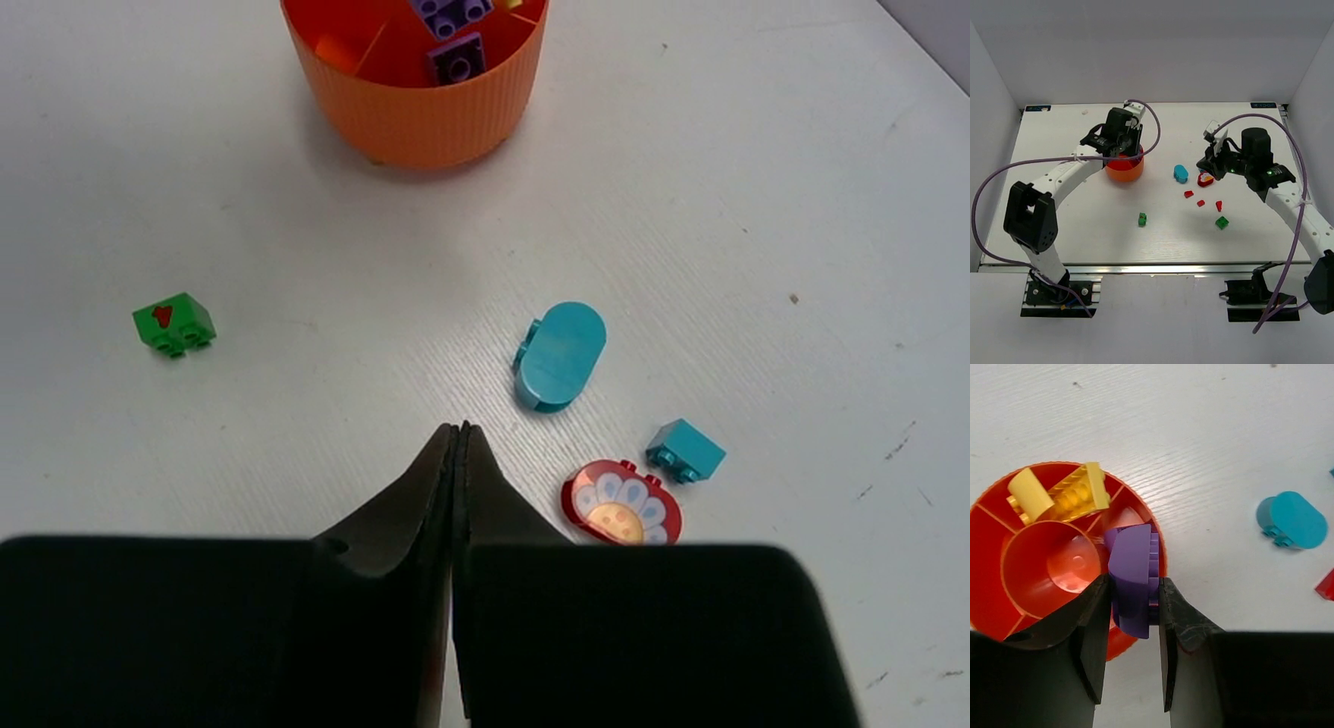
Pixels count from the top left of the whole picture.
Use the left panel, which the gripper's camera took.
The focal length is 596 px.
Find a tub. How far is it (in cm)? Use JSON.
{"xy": [425, 116], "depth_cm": 32.1}
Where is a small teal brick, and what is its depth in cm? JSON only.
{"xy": [685, 448], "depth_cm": 32.8}
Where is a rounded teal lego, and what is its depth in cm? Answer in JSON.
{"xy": [561, 354], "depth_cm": 33.7}
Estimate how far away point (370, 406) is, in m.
0.357
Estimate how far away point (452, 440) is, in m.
0.135
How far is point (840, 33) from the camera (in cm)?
44.1
